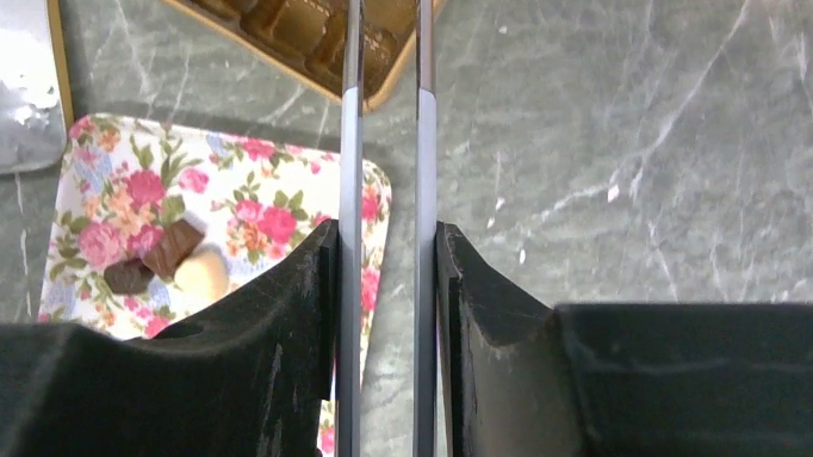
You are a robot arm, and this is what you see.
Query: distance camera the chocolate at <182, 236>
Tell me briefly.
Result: Depth: 33.2 centimetres.
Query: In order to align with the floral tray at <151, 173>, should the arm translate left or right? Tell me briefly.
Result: Left, no doubt.
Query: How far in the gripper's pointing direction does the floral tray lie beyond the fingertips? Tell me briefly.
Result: Roughly 13.7 centimetres.
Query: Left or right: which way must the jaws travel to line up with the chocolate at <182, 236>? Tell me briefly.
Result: Left for the chocolate at <182, 236>.
